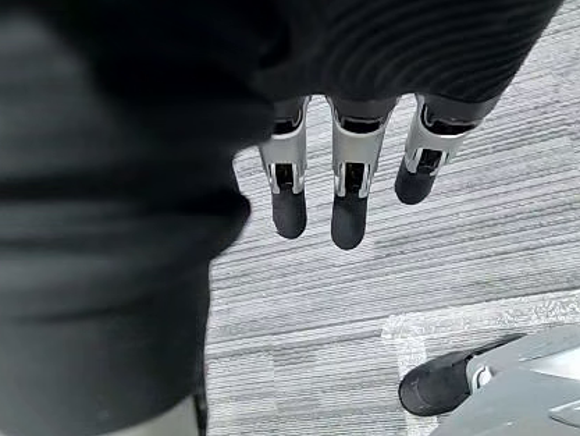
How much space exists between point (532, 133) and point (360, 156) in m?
0.558

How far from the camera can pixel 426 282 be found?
0.594 meters

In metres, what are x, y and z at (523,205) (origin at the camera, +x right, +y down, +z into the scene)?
(0.328, -0.018, 0.572)

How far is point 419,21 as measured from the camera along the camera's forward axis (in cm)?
6.3

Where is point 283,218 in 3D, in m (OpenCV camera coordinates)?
(-0.003, 0.000, 0.175)

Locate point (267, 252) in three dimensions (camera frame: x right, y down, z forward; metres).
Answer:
(-0.036, 0.057, 0.692)

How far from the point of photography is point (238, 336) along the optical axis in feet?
2.280

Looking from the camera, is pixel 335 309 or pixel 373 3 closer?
pixel 373 3

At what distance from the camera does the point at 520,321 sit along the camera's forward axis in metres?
0.549

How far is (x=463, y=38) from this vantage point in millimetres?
68

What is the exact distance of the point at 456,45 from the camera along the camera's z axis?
70 millimetres

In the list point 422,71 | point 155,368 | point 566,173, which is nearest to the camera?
point 155,368

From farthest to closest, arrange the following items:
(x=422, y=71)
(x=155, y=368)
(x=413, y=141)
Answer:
(x=413, y=141), (x=422, y=71), (x=155, y=368)

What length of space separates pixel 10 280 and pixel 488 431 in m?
0.114

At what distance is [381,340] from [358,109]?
54.7 cm

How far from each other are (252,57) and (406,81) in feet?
0.137

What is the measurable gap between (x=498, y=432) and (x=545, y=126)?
0.602 m

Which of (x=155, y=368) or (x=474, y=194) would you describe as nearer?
(x=155, y=368)

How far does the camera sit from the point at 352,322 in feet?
2.051

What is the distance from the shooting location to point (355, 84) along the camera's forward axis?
7.8cm

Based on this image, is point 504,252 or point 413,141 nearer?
point 413,141

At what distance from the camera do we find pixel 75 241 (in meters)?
0.045

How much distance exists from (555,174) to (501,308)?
7.91 inches
